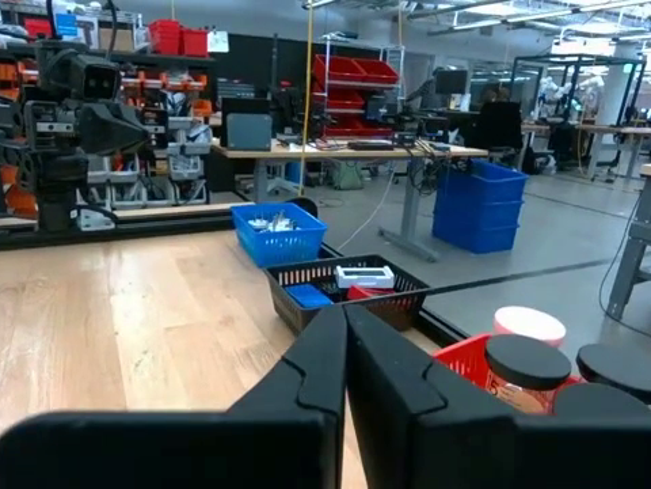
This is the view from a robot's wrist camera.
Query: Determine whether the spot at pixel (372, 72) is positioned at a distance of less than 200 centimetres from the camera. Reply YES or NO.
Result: NO.
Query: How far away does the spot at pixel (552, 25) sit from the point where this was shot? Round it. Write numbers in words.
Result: Four hundred eighty-one centimetres.
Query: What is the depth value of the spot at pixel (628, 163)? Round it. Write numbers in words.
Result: Five hundred thirty-seven centimetres.
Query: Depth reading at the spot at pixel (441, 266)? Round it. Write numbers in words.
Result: Three hundred one centimetres.
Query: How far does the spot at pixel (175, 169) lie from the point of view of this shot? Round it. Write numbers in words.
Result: Two hundred twenty-nine centimetres.
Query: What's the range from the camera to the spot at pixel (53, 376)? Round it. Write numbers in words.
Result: Thirty-seven centimetres.
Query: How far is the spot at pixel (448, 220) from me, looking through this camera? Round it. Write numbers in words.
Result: Three hundred forty-seven centimetres.
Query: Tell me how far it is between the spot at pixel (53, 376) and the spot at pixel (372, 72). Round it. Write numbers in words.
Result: Four hundred thirteen centimetres.
